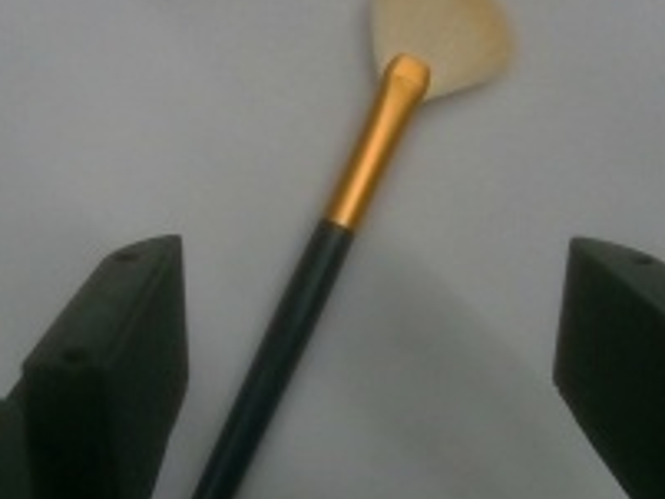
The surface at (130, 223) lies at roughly 139 mm from the camera.
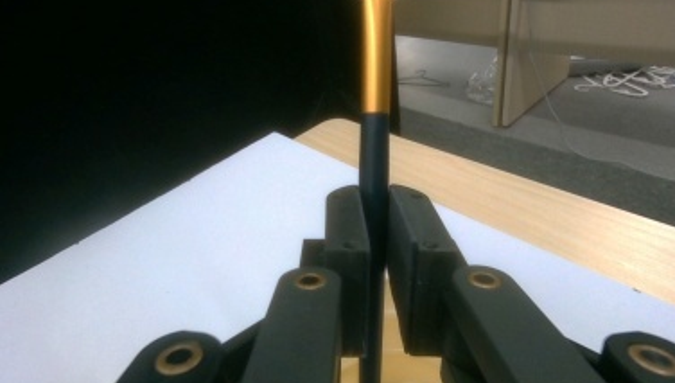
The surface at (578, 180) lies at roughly 1395 mm from the camera.
